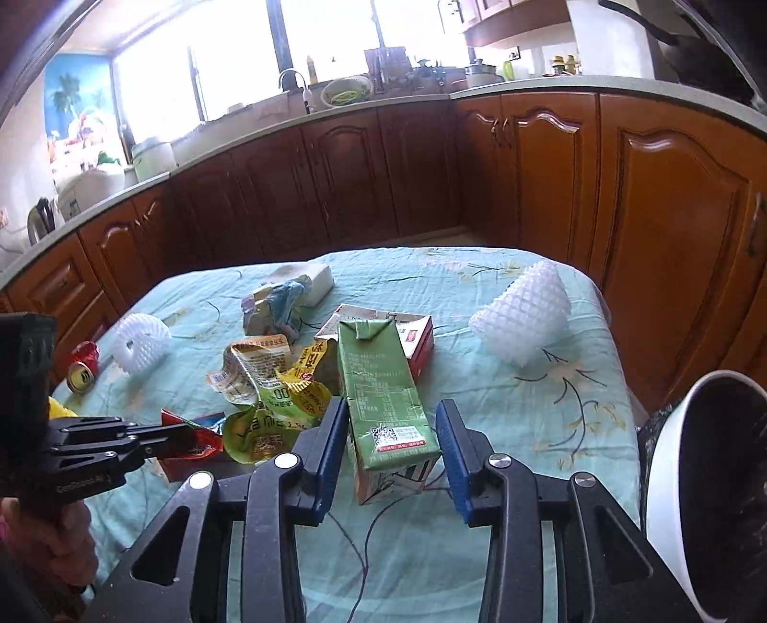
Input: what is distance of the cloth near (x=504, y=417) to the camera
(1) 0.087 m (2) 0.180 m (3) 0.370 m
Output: 2
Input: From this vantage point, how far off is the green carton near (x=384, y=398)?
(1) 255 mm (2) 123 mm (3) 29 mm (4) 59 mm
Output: 2
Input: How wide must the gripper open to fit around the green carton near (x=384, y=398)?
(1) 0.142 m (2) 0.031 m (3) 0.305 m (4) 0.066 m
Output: 2
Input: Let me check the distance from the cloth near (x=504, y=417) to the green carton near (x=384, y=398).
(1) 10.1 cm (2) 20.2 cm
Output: 1
